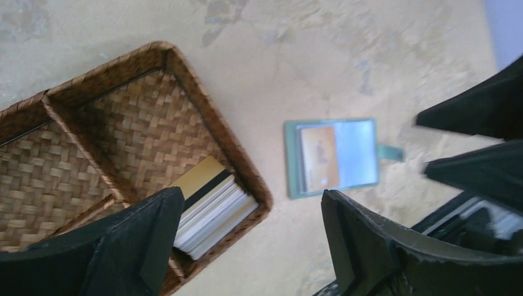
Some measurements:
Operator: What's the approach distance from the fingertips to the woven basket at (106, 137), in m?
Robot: 0.114 m in the pointing direction.
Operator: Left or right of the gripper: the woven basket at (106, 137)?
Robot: Left for the woven basket at (106, 137).
